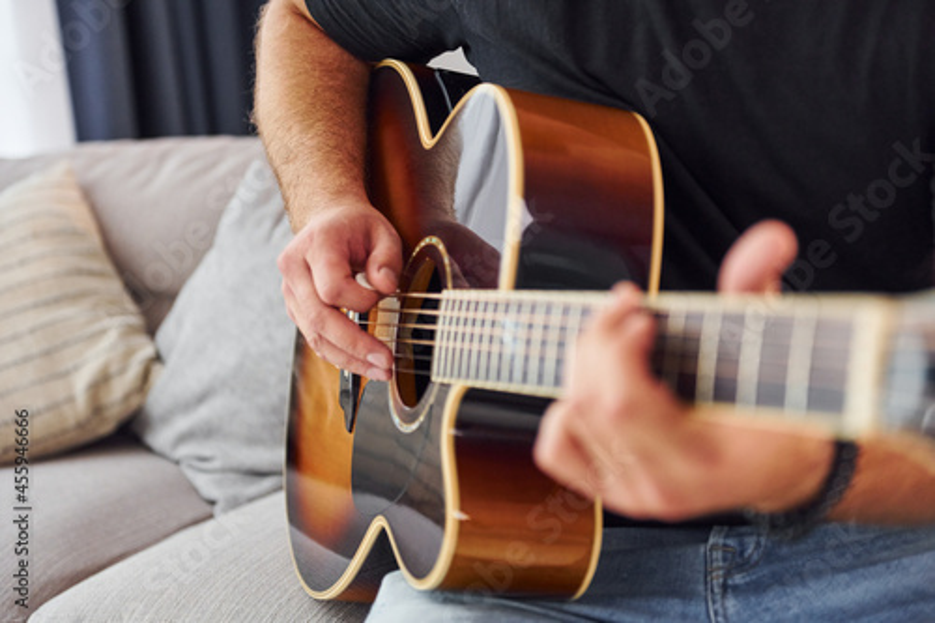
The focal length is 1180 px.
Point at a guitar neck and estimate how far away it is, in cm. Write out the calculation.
Pixel: (683, 350)
Edge pixels: (436, 332), (885, 358)
Apparent size = √((885 - 436)² + (358 - 332)²) = 450 px
Real size ≈ 20.8 cm
Distance = focal length × real size / apparent size = 1180 × 20.8 / 450 = 54.5 cm
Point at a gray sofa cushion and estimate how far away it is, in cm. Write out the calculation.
Pixel: (227, 358)
Edge pixels: (215, 511), (257, 163)
Apparent size = √((257 - 215)² + (511 - 163)²) = 351 px
Real size ≈ 37.4 cm
Distance = focal length × real size / apparent size = 1180 × 37.4 / 351 = 125.7 cm
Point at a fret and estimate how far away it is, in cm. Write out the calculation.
Pixel: (799, 360)
Edge pixels: (793, 410), (806, 309)
Apparent size = √((806 - 793)² + (410 - 309)²) = 102 px
Real size ≈ 4.5 cm
Distance = focal length × real size / apparent size = 1180 × 4.5 / 102 = 52.1 cm
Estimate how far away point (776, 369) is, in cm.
53.3
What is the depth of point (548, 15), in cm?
83.8
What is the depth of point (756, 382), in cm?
53.8
